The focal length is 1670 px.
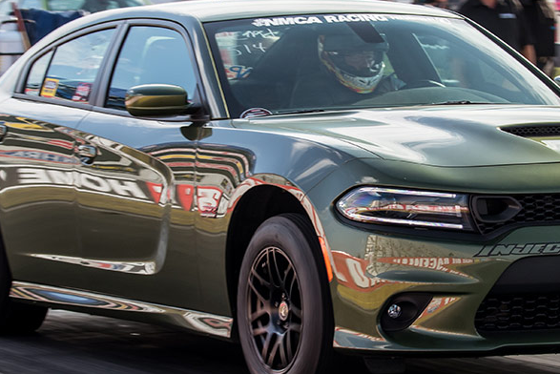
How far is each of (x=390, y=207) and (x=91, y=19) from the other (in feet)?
8.47

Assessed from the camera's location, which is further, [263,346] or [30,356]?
[30,356]

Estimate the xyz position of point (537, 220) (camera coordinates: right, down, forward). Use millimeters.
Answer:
(855, 113, 5521)

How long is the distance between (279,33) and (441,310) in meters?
1.74

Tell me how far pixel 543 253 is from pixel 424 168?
1.60 ft

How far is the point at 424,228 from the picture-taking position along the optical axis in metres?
5.52

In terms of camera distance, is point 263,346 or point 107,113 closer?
point 263,346

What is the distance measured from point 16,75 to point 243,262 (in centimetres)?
245

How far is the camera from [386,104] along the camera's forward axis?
657 cm

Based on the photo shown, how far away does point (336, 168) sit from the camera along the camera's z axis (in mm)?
5688

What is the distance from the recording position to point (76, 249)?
283 inches

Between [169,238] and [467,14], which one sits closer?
[169,238]

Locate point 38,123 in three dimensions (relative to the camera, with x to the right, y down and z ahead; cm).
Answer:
(-108, -28, 749)

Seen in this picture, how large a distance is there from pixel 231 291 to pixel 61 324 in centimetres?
228

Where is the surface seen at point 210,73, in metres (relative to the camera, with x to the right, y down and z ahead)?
(-0.28, -0.45, 6.64)

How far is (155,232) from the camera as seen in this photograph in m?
6.64

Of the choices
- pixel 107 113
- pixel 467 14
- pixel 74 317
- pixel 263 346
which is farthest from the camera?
pixel 467 14

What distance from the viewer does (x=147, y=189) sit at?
21.9 ft

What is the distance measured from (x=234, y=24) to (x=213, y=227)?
3.32 feet

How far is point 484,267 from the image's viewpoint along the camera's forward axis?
17.8 feet

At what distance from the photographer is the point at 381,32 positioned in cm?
695

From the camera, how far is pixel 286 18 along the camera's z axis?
6.92m

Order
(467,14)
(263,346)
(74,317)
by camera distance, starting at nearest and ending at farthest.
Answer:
(263,346), (74,317), (467,14)
